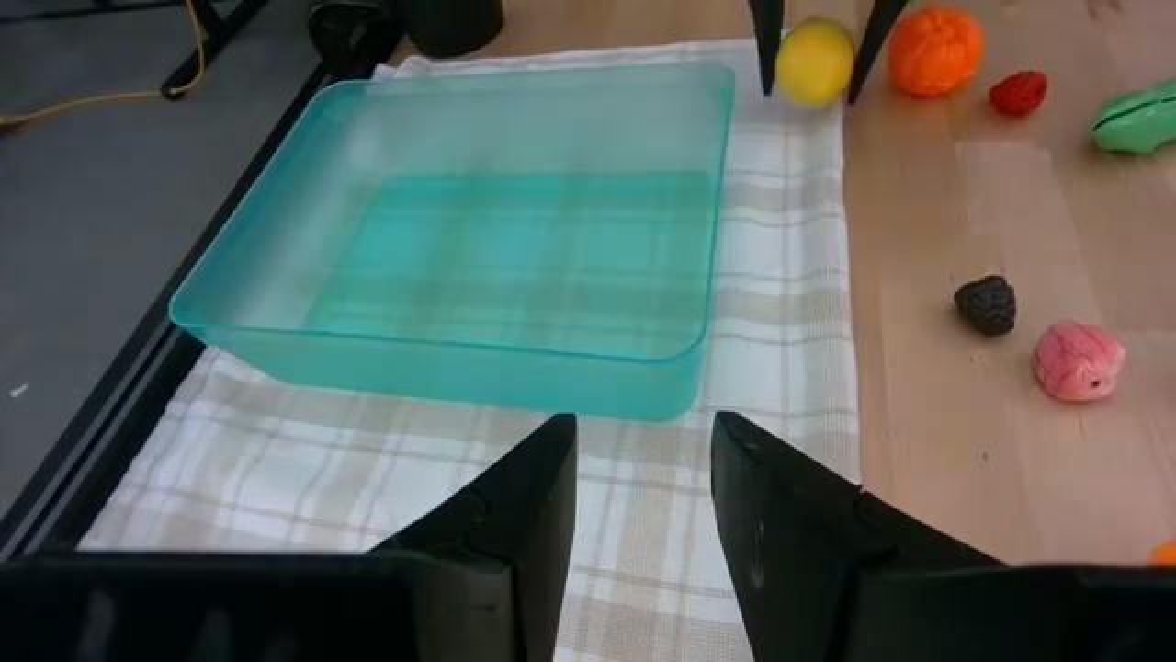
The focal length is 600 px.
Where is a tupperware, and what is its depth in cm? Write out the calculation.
Position in the image: (489, 239)
Edge pixels: (245, 197), (715, 245)
Apparent size = sqrt((715 - 245)^2 + (245 - 197)^2) = 472 px
Actual size: about 25.8 cm
Depth = focal length * actual size / apparent size = 600 * 25.8 / 472 = 32.8 cm
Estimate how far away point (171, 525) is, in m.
0.291
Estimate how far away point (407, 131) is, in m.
0.386
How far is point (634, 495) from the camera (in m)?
0.260
